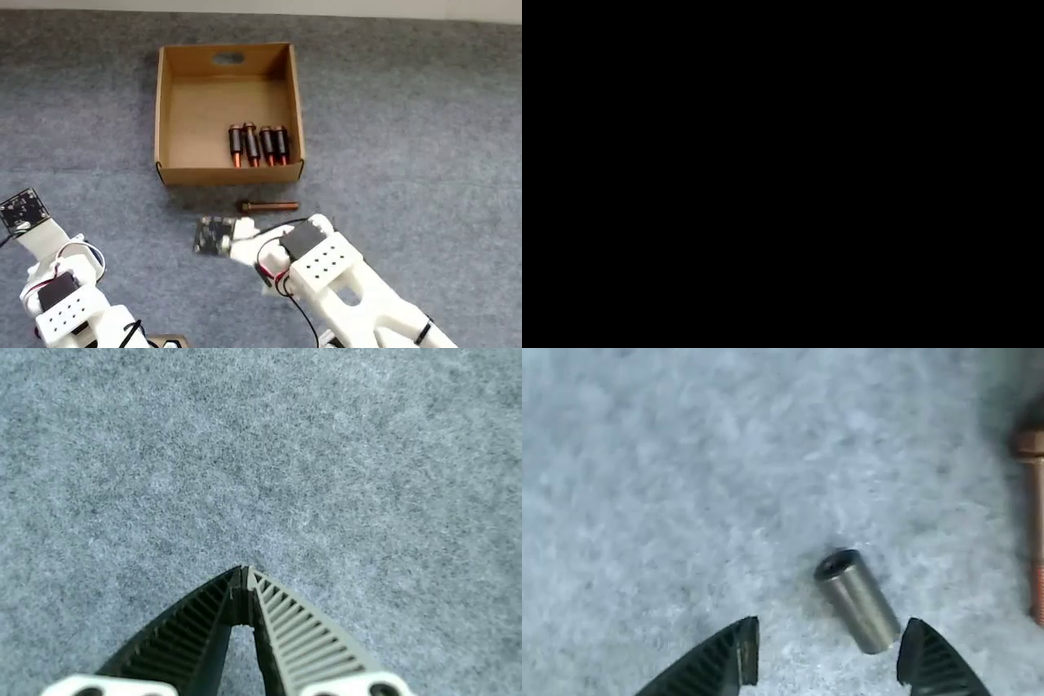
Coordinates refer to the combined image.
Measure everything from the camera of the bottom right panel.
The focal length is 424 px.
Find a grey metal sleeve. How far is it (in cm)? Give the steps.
Pixel: (857, 601)
Opposite edges: (829, 555), (890, 646)
Span in the image = sqrt((890 - 829)^2 + (646 - 555)^2) = 110 px
Physical span ≈ 4.0 cm
Depth = focal length * physical span / span in the image = 424 * 4.0 / 110 = 15.4 cm
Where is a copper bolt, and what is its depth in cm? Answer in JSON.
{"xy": [1041, 506], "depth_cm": 15.4}
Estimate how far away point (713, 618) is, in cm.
15.4
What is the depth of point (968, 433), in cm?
14.3
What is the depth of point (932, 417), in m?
0.140
